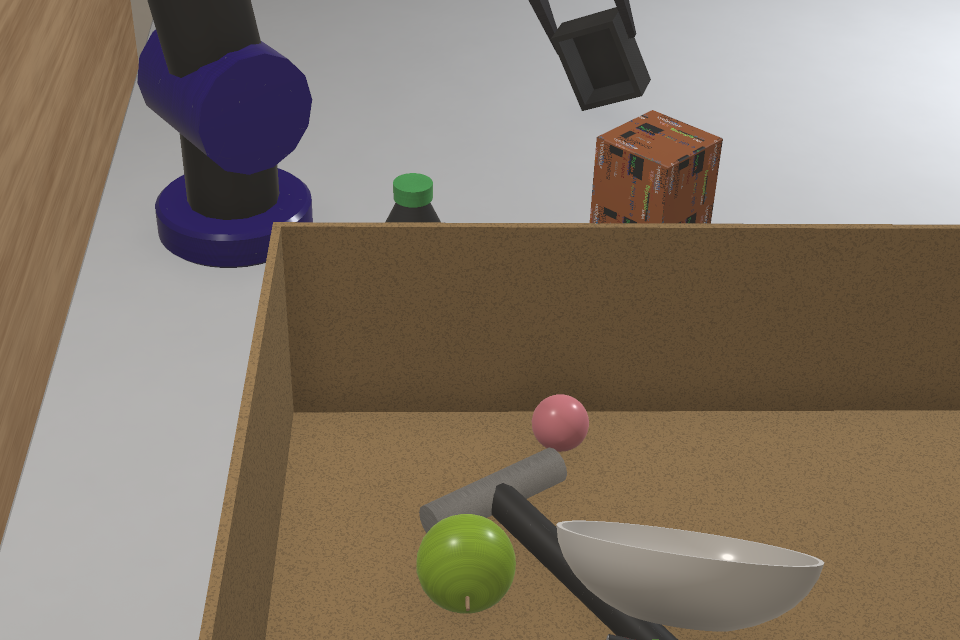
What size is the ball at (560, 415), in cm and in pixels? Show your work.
True size ≈ 4.2 cm
Edges: (560, 394), (560, 451)
Size in pixels = 451 − 394 = 57 px
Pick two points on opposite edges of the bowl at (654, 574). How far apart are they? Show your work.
True size ≈ 13.9 cm
Edges: (567, 562), (805, 596)
Size in pixels = √((805 − 567)² + (596 − 562)²) = 240 px
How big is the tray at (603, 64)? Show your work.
True size ≈ 9.8 cm
Edges: (584, 16), (618, 101)
Size in pixels = √((618 − 584)² + (101 − 16)²) = 92 px
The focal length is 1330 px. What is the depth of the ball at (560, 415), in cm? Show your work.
Distance from the camera = focal length × true size / size in pixels = 1330 × 4.2 / 57 = 98.0 cm
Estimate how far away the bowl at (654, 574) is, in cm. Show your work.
Distance from the camera = focal length × true size / size in pixels = 1330 × 13.9 / 240 = 77.0 cm
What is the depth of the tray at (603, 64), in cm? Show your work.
Distance from the camera = focal length × true size / size in pixels = 1330 × 9.8 / 92 = 141.7 cm
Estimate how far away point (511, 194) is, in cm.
133.0
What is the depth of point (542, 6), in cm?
142.2
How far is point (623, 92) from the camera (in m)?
1.447
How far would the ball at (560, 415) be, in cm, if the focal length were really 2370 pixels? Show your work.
Distance from the camera = focal length × true size / size in pixels = 2370 × 4.2 / 57 = 174.6 cm
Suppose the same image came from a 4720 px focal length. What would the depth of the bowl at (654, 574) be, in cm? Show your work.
Distance from the camera = focal length × true size / size in pixels = 4720 × 13.9 / 240 = 273.4 cm
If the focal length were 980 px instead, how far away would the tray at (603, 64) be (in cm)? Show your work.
Distance from the camera = focal length × true size / size in pixels = 980 × 9.8 / 92 = 104.4 cm
